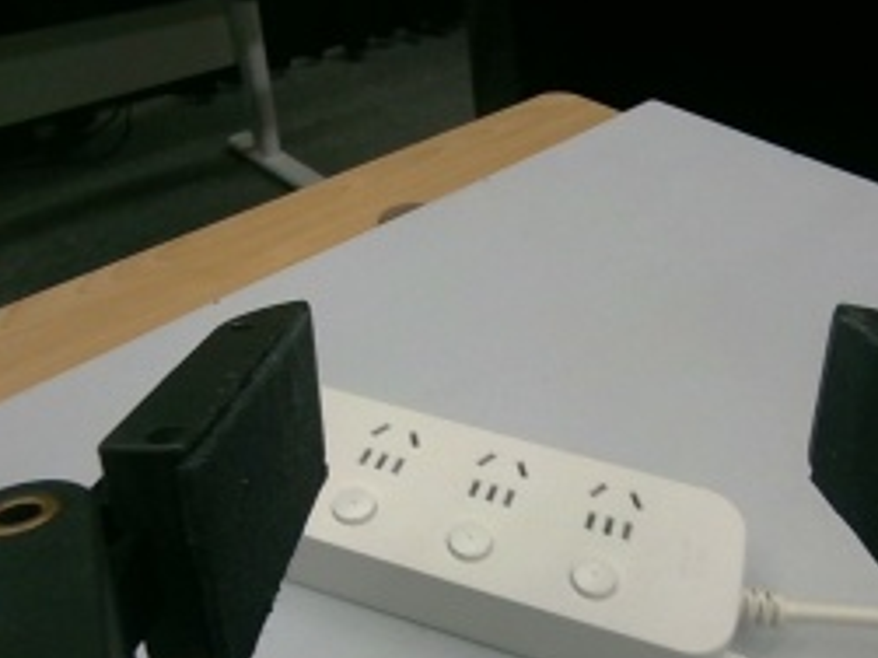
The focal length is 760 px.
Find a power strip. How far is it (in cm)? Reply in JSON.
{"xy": [547, 554], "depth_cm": 25.0}
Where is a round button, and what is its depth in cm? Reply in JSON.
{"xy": [592, 575], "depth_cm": 24.4}
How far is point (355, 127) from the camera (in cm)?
196.1
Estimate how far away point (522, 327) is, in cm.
38.8
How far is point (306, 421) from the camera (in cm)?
10.5
